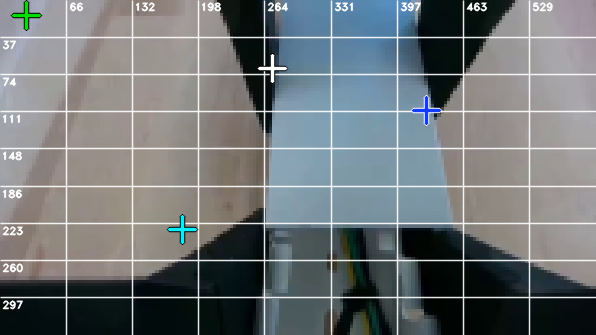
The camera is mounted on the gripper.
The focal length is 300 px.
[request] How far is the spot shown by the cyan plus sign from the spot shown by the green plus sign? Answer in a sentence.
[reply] The direct distance between the spot shown by the cyan plus sign and the spot shown by the green plus sign works out to 0.156 metres.
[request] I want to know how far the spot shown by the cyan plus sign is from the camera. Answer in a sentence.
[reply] The depth of the spot shown by the cyan plus sign is 0.121 metres.
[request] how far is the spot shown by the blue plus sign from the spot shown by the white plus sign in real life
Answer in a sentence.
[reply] The distance separating the spot shown by the white plus sign and the spot shown by the blue plus sign is roughly 0.047 metres.
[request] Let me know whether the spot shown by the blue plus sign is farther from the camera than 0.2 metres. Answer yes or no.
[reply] No
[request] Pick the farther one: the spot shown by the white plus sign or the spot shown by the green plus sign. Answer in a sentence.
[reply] Comparing the spot shown by the white plus sign with the spot shown by the green plus sign, the object at greater depth is the spot shown by the green plus sign.
